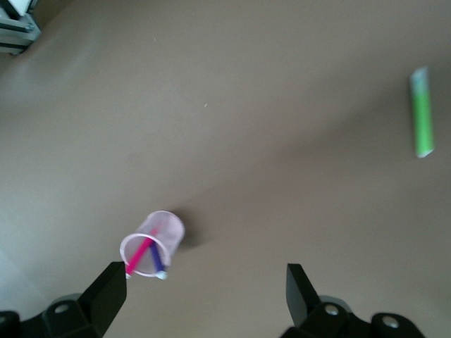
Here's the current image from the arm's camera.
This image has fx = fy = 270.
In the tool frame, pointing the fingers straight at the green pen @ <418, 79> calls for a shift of 29.9 cm to the right and 16.7 cm up.
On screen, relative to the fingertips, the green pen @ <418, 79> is higher.
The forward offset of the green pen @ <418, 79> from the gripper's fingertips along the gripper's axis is 25.7 cm.
